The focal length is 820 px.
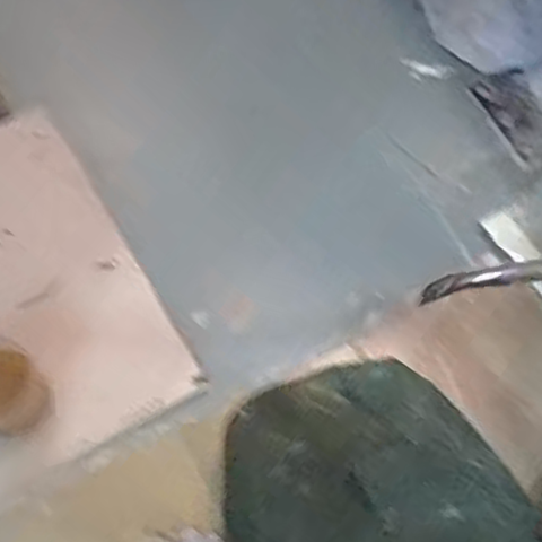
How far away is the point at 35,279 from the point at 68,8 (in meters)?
0.340

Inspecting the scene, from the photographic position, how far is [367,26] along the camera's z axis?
103.9cm

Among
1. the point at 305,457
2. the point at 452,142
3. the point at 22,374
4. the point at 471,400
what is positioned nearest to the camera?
the point at 305,457

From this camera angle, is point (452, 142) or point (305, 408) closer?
point (305, 408)

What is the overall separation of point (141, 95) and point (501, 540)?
66.5 centimetres

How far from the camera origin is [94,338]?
84.6 cm

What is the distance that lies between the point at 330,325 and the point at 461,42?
40.6 cm

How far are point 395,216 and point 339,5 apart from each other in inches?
12.14

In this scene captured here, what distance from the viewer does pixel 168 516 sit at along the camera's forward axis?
0.761 metres

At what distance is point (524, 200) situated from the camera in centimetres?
94.3

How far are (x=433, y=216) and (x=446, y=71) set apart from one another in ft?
0.673

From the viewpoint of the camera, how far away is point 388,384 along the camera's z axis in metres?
0.653

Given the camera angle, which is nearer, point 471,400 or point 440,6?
point 471,400

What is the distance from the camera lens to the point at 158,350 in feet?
2.752

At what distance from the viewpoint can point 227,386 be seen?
32.91 inches

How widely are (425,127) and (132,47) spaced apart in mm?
354

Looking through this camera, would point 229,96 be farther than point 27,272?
Yes

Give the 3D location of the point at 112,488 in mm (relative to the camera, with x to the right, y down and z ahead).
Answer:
(-152, 208, 772)

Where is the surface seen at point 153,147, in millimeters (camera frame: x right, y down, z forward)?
(-137, -142, 963)

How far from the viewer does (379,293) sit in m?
0.906

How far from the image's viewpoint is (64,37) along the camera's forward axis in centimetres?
98.5

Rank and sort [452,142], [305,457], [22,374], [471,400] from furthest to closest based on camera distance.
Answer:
[452,142], [471,400], [22,374], [305,457]

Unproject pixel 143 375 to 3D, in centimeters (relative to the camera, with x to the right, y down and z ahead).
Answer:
(-12.9, 10.6, 82.5)
